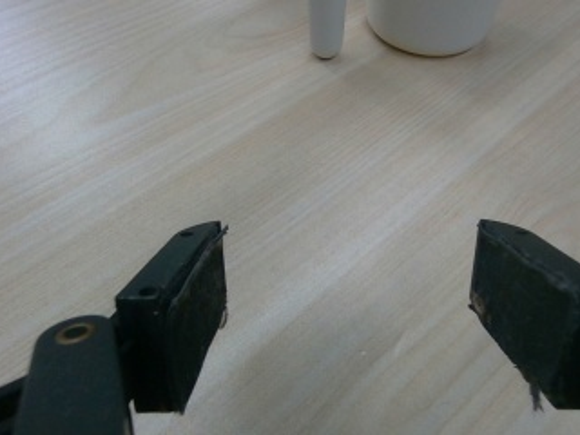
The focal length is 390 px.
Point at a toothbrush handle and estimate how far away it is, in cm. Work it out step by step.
Position in the image: (325, 40)
Edge pixels: (310, 29), (343, 29)
Size in the image = 343 − 310 = 33 px
Real size ≈ 1.6 cm
Distance = focal length × real size / size in the image = 390 × 1.6 / 33 = 18.9 cm
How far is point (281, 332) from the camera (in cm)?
13.2
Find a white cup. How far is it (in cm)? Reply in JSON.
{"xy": [432, 28], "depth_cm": 19.6}
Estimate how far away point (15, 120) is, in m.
0.182
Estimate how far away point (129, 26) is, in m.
0.224
